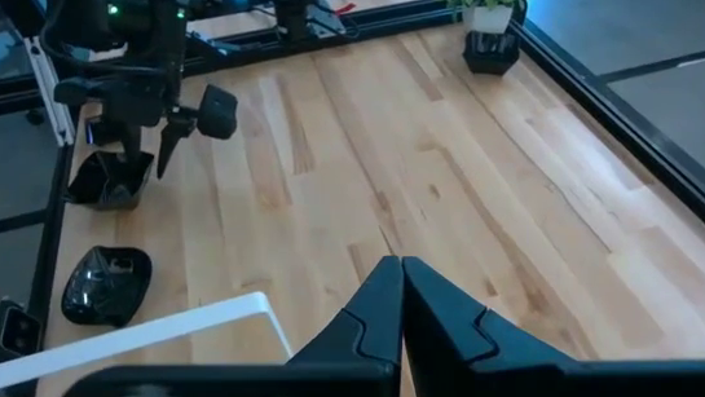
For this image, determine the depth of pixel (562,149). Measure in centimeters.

56.2 cm

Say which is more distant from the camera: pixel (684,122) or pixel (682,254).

pixel (684,122)

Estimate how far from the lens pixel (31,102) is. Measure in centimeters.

67.3 cm

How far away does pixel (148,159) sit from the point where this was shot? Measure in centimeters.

54.6 cm

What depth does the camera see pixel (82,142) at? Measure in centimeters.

62.1 cm

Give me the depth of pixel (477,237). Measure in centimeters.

47.8 cm

